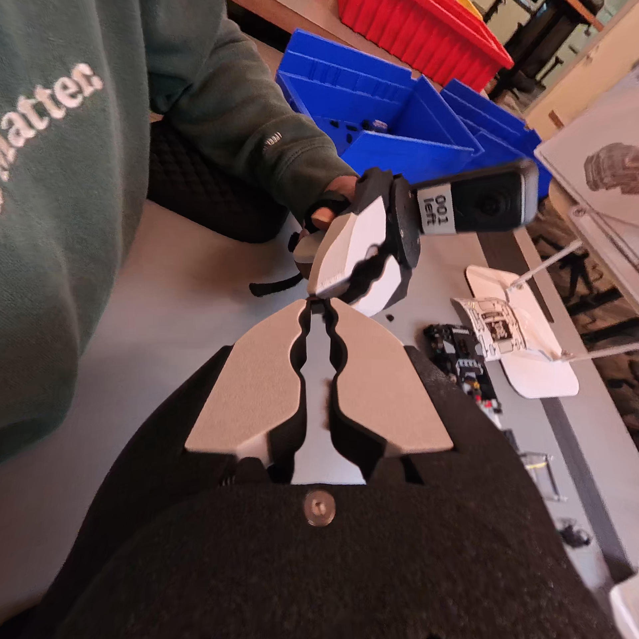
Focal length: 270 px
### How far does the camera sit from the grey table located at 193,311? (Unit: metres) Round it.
0.25

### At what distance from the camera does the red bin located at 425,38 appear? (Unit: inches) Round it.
24

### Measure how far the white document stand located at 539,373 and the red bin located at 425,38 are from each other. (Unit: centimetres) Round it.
74

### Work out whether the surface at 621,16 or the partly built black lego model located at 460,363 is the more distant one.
surface at 621,16

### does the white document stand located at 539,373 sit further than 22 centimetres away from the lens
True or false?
True

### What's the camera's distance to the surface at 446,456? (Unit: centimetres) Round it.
6

